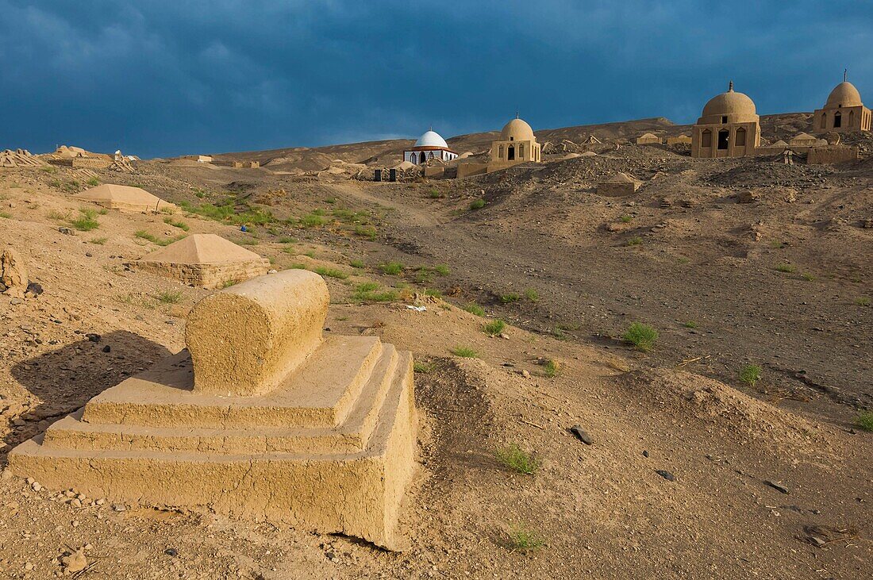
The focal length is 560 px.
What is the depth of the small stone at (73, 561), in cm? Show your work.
Endpoints: (62, 566), (86, 557)
True span ≈ 10.4 cm
Span in pixels = sqrt((86 - 62)^2 + (566 - 557)^2) = 26 px
Depth = focal length * true span / span in pixels = 560 * 10.4 / 26 = 224.0 cm
